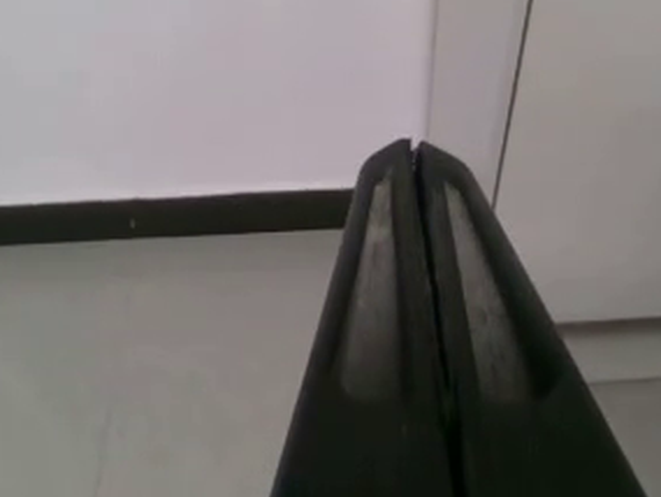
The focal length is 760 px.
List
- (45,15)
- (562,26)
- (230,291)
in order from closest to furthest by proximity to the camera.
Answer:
(562,26) < (45,15) < (230,291)

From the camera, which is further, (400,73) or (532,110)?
(400,73)

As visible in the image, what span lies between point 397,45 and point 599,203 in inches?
10.35

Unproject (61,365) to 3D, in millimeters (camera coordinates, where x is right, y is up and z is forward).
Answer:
(-274, -118, 788)

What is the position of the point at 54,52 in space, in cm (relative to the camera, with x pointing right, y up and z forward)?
(-25.7, 18.3, 70.2)

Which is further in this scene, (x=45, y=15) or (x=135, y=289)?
(x=135, y=289)

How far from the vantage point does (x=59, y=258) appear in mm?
863

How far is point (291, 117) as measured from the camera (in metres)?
0.774

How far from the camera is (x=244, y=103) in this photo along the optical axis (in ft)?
2.486

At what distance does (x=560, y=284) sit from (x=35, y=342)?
1.736 ft

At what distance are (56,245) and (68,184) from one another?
0.090 meters

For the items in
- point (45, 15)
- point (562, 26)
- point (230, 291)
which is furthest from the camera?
point (230, 291)

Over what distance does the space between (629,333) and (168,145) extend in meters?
0.516

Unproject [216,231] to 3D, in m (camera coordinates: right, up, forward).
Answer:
(-0.131, 0.021, 0.877)

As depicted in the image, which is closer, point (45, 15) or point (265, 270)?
point (45, 15)

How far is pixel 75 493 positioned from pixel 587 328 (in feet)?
1.710

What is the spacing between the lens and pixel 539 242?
1.939 ft

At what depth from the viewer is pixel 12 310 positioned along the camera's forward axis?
2.706 feet

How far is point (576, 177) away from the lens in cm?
53.6

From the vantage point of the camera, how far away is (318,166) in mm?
824

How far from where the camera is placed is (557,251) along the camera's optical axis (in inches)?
23.67

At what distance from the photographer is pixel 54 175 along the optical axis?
0.808m

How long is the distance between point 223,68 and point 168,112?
0.255ft
